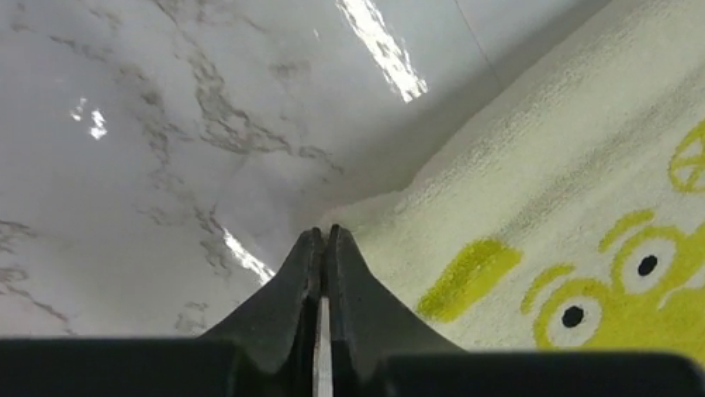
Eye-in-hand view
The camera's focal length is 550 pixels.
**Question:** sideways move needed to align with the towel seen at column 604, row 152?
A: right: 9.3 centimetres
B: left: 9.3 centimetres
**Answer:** A: right: 9.3 centimetres

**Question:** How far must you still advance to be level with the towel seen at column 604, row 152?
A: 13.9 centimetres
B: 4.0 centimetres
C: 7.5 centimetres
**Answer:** B: 4.0 centimetres

